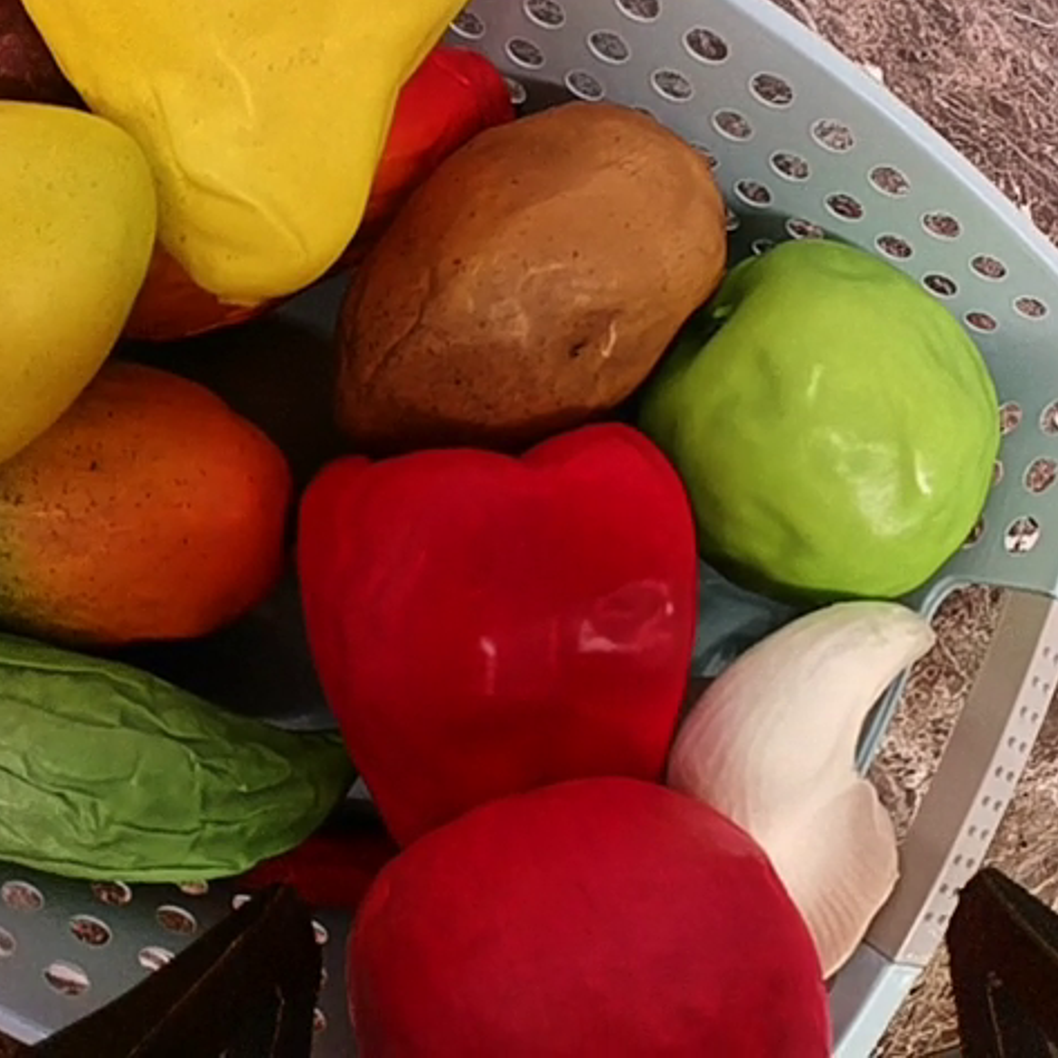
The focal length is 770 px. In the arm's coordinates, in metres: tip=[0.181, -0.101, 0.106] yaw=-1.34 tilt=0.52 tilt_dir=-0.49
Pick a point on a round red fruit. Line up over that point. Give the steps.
Round red fruit: at (584, 924)
Where the gripper would land: (636, 930)
Gap right in the picture ≈ -0.007 m
Gap up in the picture ≈ 0.003 m
Picture right, in the arm's axes = (cos(yaw), sin(yaw)) = (cos(-1.34), sin(-1.34)) = (0.229, -0.973)
Picture up, in the arm's axes = (-sin(yaw), cos(yaw)) = (0.973, 0.229)
Move = gap right × picture right + gap up × picture up = -0.007 × (0.229, -0.973) + 0.003 × (0.973, 0.229) = (0.001, 0.007) m
New position = tip + move = (0.181, -0.101) + (0.001, 0.007) = (0.182, -0.094) m
Distance to move = √(0.001² + 0.007²) = 0.007 m
Lined up to begin with (within 0.02 m)? 0.007 < 0.02, so yes
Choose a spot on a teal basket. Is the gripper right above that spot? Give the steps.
Teal basket: at (1041, 320)
Where the gripper would land: (636, 930)
Gap right in the picture ≈ 0.108 m
Gap up in the picture ≈ 0.095 m
Picture right, in the arm's axes = (cos(yaw), sin(yaw)) = (cos(-1.34), sin(-1.34)) = (0.229, -0.973)
Picture up, in the arm's axes = (-sin(yaw), cos(yaw)) = (0.973, 0.229)
Move = gap right × picture right + gap up × picture up = 0.108 × (0.229, -0.973) + 0.095 × (0.973, 0.229) = (0.117, -0.083) m
New position = tip + move = (0.181, -0.101) + (0.117, -0.083) = (0.298, -0.184) m
Distance to move = √(0.117² + (-0.083)²) = 0.143 m
Lined up (within 0.02 m)? 0.143 ≥ 0.02, so no
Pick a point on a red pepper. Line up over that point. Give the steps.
Red pepper: at (493, 609)
Where the gripper would land: (636, 930)
Gap right in the picture ≈ -0.012 m
Gap up in the picture ≈ 0.042 m
Picture right, in the arm's axes = (cos(yaw), sin(yaw)) = (cos(-1.34), sin(-1.34)) = (0.229, -0.973)
Picture up, in the arm's axes = (-sin(yaw), cos(yaw)) = (0.973, 0.229)
Move = gap right × picture right + gap up × picture up = -0.012 × (0.229, -0.973) + 0.042 × (0.973, 0.229) = (0.038, 0.021) m
New position = tip + move = (0.181, -0.101) + (0.038, 0.021) = (0.219, -0.080) m
Distance to move = √(0.038² + 0.021²) = 0.043 m
Lined up to begin with (within 0.02 m)? 0.043 ≥ 0.02, so no
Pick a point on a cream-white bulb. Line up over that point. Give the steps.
Cream-white bulb: at (795, 759)
Where the gripper would land: (636, 930)
Gap right in the picture ≈ 0.042 m
Gap up in the picture ≈ 0.010 m
Picture right, in the arm's axes = (cos(yaw), sin(yaw)) = (cos(-1.34), sin(-1.34)) = (0.229, -0.973)
Picture up, in the arm's axes = (-sin(yaw), cos(yaw)) = (0.973, 0.229)
Move = gap right × picture right + gap up × picture up = 0.042 × (0.229, -0.973) + 0.010 × (0.973, 0.229) = (0.019, -0.039) m
New position = tip + move = (0.181, -0.101) + (0.019, -0.039) = (0.200, -0.140) m
Distance to move = √(0.019² + (-0.039)²) = 0.043 m
Lined up to begin with (within 0.02 m)? 0.043 ≥ 0.02, so no
